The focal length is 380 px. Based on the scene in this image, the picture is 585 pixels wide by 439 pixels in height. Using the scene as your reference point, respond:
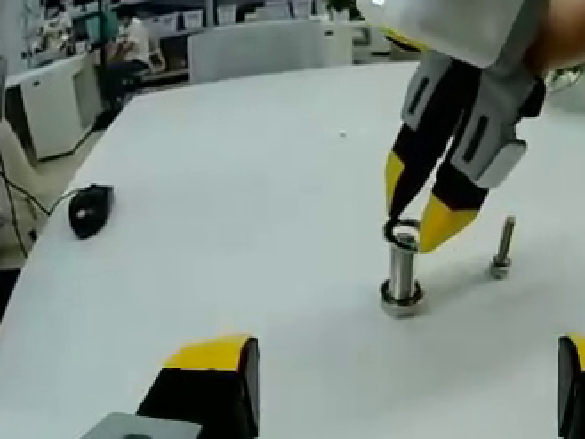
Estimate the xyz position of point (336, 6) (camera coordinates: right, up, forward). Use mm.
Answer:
(345, 2121, 3309)

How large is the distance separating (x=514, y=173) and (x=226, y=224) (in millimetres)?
383

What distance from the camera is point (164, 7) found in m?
4.517

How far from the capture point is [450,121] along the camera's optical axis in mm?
213

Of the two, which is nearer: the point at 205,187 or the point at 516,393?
the point at 516,393

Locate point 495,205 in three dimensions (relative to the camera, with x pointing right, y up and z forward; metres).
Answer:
(0.232, 0.013, 0.387)

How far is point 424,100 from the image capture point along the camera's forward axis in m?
0.214

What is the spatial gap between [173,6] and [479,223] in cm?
545.9

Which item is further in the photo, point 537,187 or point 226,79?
point 226,79

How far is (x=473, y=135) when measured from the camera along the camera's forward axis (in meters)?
0.176

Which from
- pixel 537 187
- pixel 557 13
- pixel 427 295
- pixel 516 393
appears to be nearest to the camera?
pixel 557 13

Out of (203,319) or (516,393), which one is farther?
(203,319)

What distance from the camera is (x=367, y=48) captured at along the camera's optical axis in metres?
3.728

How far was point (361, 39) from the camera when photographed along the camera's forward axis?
370.1cm

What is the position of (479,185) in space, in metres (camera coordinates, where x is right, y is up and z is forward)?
(0.098, 0.017, 0.181)

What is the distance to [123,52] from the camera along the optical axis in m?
3.896

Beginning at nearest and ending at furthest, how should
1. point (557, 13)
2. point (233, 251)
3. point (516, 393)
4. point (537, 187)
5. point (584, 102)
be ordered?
point (557, 13) < point (516, 393) < point (233, 251) < point (537, 187) < point (584, 102)

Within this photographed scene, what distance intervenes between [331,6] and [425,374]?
12.592 feet

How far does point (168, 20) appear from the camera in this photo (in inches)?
181.32

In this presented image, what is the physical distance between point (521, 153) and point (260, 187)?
35.8 cm

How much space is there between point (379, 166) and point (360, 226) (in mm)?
146

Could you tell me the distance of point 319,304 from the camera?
30.4cm

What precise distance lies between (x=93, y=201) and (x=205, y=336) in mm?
279
